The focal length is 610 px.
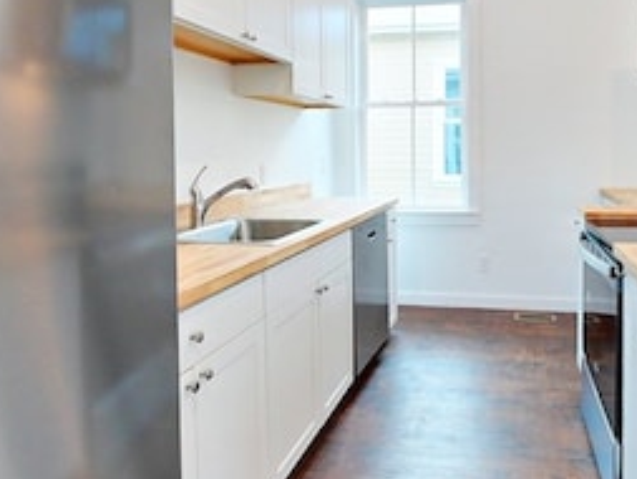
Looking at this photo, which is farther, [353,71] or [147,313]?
[353,71]

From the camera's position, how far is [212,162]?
282 cm

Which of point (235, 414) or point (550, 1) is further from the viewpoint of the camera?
point (550, 1)

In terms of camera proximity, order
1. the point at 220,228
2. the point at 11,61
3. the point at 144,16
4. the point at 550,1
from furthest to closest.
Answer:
the point at 550,1, the point at 220,228, the point at 144,16, the point at 11,61

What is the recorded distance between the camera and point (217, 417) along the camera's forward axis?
1622 millimetres

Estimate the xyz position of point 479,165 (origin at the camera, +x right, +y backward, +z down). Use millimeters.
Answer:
(1171, -4151, -536)

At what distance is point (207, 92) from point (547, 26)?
2431 millimetres

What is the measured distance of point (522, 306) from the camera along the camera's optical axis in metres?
4.16

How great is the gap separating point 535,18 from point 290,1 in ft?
6.58

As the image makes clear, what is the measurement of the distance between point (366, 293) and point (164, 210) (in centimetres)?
205

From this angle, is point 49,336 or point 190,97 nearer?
point 49,336

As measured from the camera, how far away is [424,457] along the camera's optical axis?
233cm

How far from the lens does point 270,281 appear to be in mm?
1902

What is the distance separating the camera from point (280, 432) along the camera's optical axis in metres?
2.06

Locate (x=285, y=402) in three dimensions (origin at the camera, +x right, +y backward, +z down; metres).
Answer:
(-0.08, -2.08, 0.51)

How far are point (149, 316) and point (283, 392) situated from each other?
110 cm

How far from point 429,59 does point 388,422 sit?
107 inches

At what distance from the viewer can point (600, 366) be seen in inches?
77.4

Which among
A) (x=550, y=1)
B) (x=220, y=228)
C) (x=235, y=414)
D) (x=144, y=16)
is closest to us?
(x=144, y=16)

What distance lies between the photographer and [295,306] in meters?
2.14

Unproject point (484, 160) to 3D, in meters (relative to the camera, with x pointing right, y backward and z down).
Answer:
(1.20, -4.13, -0.57)

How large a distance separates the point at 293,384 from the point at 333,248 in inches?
24.0

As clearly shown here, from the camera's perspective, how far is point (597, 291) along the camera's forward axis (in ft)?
6.50
